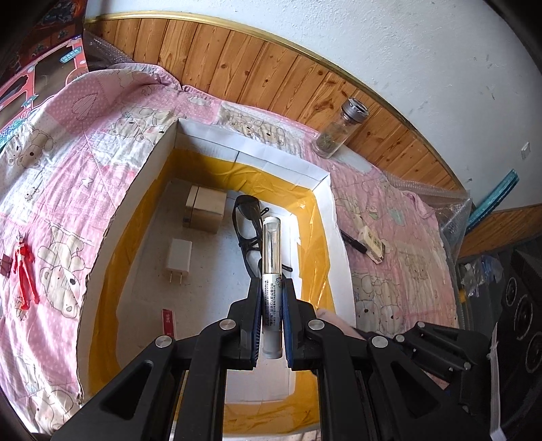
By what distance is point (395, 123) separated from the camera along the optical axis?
0.503 meters

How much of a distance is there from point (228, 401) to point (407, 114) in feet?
2.615

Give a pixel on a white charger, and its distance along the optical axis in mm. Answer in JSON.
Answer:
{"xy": [179, 257], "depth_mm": 236}

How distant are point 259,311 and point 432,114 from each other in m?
0.754

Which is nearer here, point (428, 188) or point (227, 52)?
point (227, 52)

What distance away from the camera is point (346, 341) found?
0.067 m

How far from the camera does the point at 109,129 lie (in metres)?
0.296

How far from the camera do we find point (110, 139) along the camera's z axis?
0.943 feet

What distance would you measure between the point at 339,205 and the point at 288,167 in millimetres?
224

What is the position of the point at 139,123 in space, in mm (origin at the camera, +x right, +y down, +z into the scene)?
(-279, -225, 336)

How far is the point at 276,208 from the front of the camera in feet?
1.155

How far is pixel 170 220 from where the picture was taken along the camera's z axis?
0.889ft

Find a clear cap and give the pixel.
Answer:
(271, 244)

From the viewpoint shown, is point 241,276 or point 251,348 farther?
point 241,276

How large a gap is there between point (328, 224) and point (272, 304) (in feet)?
0.579

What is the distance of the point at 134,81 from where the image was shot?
340mm

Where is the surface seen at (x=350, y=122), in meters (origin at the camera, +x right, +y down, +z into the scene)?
(0.200, -0.267, 0.444)

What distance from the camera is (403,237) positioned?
1.779 ft
